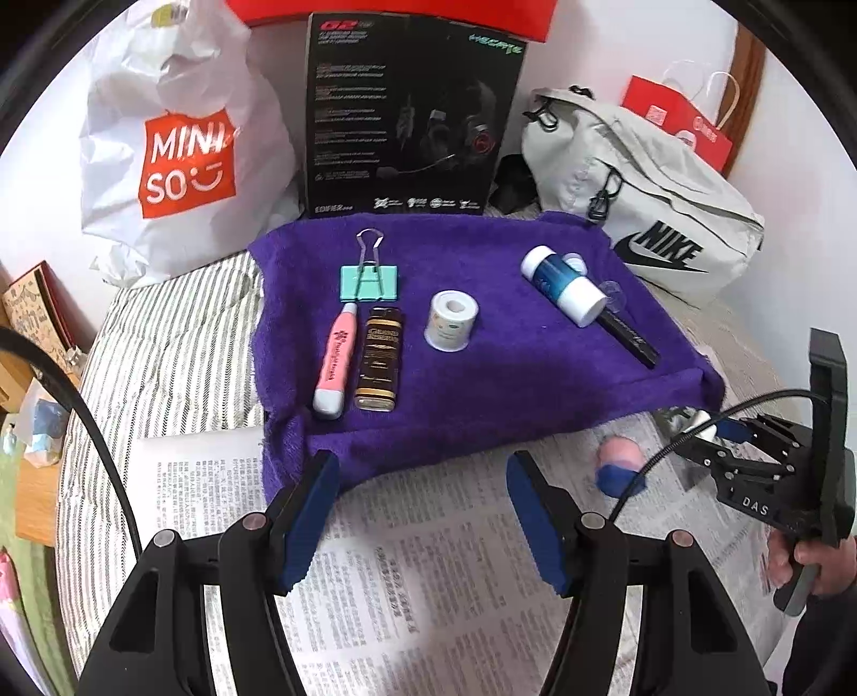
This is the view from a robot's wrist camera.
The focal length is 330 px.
* **the green binder clip near x=364, y=281 / the pink pen near x=328, y=400 distance (inches):** 4
* **the white tape roll near x=453, y=310 grasp width (inches):** 1
* **real distance the purple towel near x=531, y=375 to the white tape roll near x=453, y=310 (inches):** 3
* **the pink pen near x=328, y=400 or the purple towel near x=531, y=375 nearer camera:** pink pen
